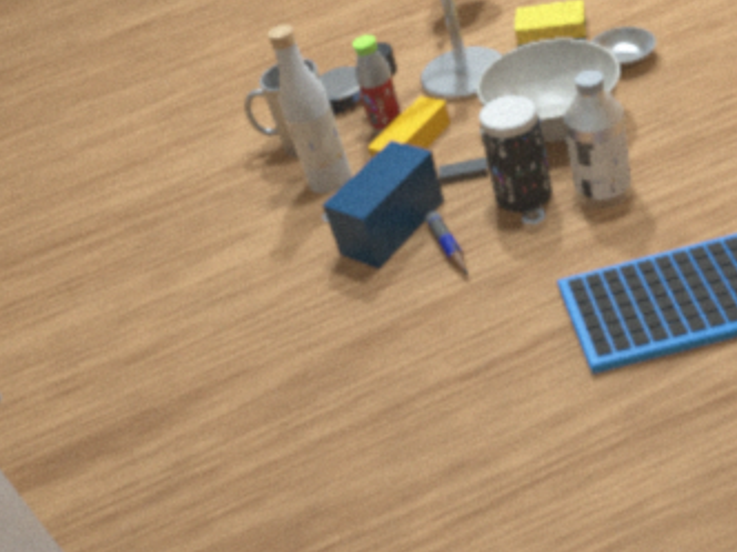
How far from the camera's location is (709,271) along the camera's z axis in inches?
40.55

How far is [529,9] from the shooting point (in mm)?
1473

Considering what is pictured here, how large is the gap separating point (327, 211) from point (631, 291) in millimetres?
360

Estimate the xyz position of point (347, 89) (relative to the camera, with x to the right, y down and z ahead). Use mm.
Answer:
(-30, -270, 1431)

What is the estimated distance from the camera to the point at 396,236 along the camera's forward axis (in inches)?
46.79

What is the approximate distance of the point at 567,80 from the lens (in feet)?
4.384

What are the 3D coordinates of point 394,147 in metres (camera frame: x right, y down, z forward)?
(0.032, -0.158, 1.217)

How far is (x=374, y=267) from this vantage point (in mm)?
1187

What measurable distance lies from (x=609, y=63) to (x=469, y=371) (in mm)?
492

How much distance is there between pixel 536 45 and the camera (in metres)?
1.330

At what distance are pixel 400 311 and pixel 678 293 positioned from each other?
30.0 centimetres

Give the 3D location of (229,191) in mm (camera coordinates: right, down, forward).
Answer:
(-191, -117, 1378)

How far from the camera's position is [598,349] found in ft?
3.258

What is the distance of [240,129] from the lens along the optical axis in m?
1.490

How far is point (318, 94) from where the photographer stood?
123.3 centimetres
